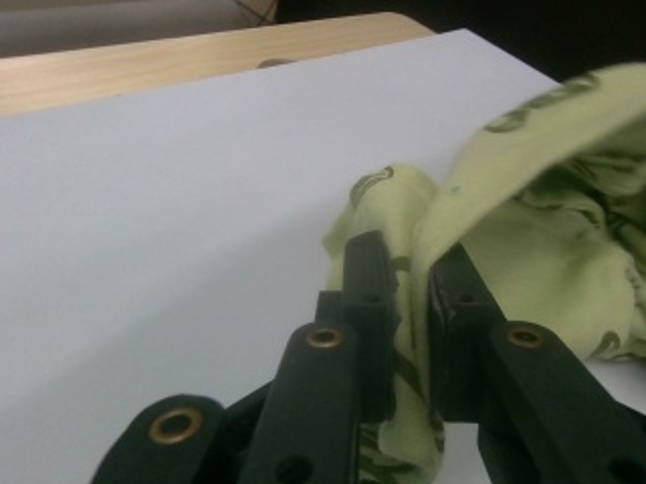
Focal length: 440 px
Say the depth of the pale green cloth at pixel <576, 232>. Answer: about 0.181 m
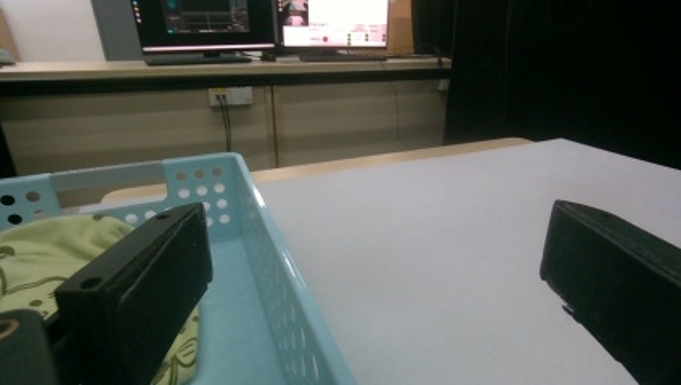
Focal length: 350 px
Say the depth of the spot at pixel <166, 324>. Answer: about 0.071 m
